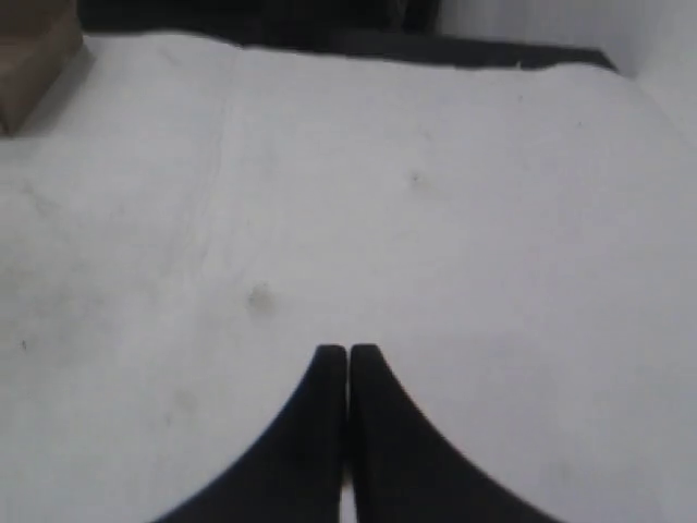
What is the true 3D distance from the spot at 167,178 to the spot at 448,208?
191 mm
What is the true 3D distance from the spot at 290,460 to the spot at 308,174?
313 mm
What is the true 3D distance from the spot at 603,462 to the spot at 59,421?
244 mm
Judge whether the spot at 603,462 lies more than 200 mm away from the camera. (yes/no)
yes
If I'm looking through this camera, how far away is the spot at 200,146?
392 mm
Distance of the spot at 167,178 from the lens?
363 mm
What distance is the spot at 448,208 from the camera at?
363 mm
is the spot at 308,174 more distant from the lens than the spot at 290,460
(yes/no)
yes
